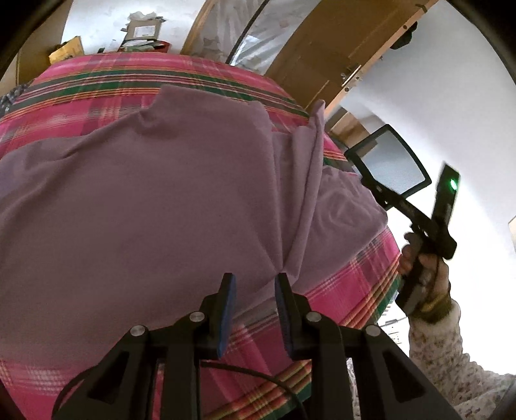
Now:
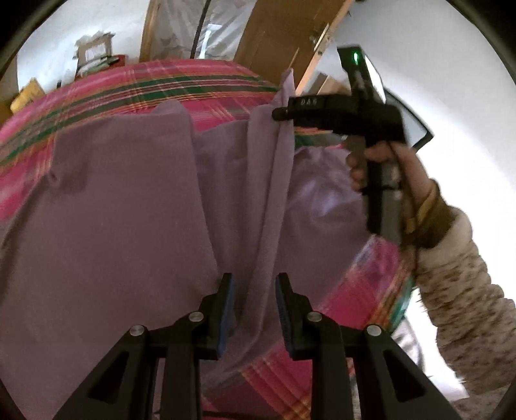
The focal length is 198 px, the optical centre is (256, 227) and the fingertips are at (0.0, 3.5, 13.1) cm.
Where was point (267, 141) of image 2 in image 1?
[307, 154]
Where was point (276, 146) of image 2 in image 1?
[311, 159]
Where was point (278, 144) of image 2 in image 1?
[313, 158]
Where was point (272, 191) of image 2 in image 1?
[310, 188]
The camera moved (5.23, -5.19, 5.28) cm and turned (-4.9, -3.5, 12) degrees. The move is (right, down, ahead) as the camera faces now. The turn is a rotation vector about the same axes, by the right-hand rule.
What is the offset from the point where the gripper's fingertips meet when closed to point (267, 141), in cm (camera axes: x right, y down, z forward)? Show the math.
In image 1: (307, 154)
Lens distortion: too large to triangulate
Estimated depth ≈ 20.9 cm
Right of the camera ≈ 1.3 cm
Down from the camera ≈ -9.7 cm
Offset = (right, down, depth) − fingertips = (1.3, -9.7, 20.9) − (0.0, 3.5, 13.1) = (1.3, -13.2, 7.8) cm
Between the fingers? no
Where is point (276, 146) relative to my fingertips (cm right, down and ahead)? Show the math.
In image 1: (311, 159)
Lens distortion: too large to triangulate
Estimated depth ≈ 20.7 cm
Right of the camera ≈ 2.3 cm
Down from the camera ≈ -9.0 cm
Offset = (right, down, depth) − fingertips = (2.3, -9.0, 20.7) − (0.0, 3.5, 13.1) = (2.3, -12.5, 7.6) cm
Between the fingers? no
